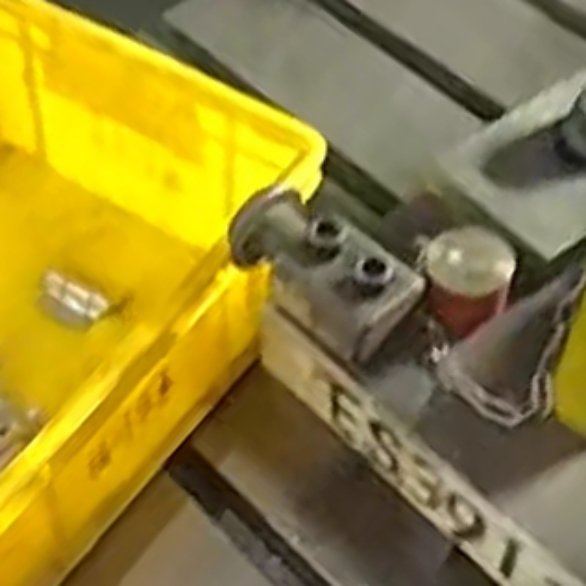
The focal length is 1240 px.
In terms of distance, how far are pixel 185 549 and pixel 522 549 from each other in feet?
0.678

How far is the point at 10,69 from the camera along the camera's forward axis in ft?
2.679

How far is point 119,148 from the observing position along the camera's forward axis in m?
0.783

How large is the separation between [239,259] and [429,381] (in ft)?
0.364

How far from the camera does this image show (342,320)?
562 millimetres

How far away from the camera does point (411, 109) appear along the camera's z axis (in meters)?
0.813

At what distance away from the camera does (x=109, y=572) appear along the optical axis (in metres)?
0.651

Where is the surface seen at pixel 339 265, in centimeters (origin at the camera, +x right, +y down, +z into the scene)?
(2.1, -1.2, 57.2)

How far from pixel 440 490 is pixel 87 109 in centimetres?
34.1

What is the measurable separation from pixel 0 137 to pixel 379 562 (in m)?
0.384

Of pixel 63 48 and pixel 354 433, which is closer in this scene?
pixel 354 433

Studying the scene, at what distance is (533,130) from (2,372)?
0.345 metres

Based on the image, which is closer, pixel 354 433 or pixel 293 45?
pixel 354 433

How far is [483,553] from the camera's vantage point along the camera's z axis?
556mm

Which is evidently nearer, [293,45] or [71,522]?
[71,522]

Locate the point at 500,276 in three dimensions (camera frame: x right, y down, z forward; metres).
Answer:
(0.093, -0.007, 0.577)

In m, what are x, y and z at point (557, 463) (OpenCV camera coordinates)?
(0.116, 0.076, 0.555)

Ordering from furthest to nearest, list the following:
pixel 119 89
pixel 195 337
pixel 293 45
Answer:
pixel 293 45 → pixel 119 89 → pixel 195 337

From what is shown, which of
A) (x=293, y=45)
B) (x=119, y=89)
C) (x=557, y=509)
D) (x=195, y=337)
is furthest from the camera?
(x=293, y=45)

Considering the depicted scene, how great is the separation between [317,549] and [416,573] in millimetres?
56

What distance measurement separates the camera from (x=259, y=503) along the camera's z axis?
2.261ft

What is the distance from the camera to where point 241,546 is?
2.258 ft

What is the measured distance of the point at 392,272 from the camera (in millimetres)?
560
